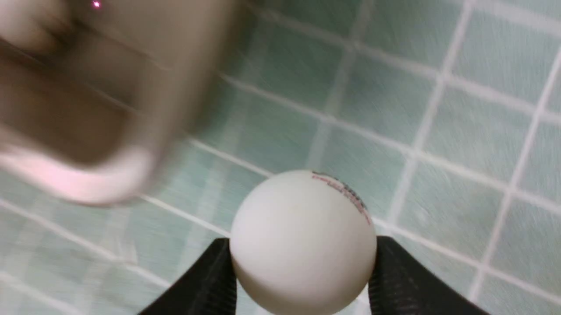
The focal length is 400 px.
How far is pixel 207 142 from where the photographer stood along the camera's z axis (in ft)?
0.76

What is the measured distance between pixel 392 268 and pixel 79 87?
22.0 centimetres

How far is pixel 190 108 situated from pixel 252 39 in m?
0.05

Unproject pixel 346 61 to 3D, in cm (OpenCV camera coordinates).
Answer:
(3.1, -5.7, 21.8)

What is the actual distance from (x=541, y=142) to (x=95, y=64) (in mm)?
251

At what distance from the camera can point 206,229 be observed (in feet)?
0.76

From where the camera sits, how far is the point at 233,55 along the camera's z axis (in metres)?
0.23

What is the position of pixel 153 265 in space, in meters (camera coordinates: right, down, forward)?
(-0.080, 0.060, 0.236)

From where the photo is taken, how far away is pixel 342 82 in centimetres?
21.9

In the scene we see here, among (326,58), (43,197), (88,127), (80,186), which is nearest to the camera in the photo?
(80,186)

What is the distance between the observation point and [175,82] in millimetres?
232

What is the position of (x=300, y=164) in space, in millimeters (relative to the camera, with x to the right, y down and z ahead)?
(6, 0, 223)

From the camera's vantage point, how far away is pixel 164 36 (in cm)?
23.3

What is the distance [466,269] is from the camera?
0.21 m

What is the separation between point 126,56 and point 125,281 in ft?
0.44

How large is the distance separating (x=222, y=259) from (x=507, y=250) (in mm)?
165

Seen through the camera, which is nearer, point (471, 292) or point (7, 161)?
point (7, 161)

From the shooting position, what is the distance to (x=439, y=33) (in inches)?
8.23

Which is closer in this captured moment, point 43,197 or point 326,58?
point 326,58

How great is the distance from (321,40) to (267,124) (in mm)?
55

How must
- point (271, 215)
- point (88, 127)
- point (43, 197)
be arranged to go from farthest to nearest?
point (43, 197)
point (88, 127)
point (271, 215)

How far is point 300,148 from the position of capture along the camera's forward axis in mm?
223

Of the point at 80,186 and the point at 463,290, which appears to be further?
the point at 463,290
